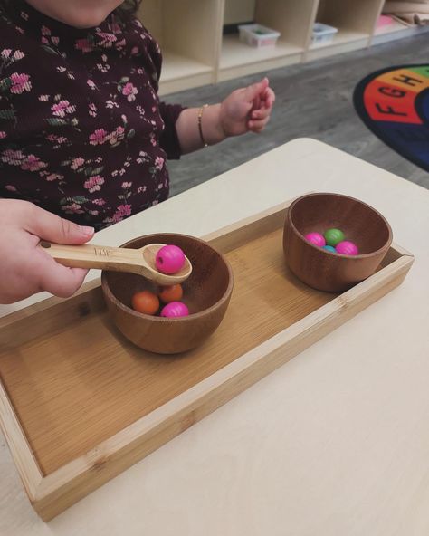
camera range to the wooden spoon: 54.6 cm
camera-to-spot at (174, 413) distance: 50.6 cm
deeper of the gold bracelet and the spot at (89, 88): the gold bracelet
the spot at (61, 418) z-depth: 51.6 cm
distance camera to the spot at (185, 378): 54.6 cm
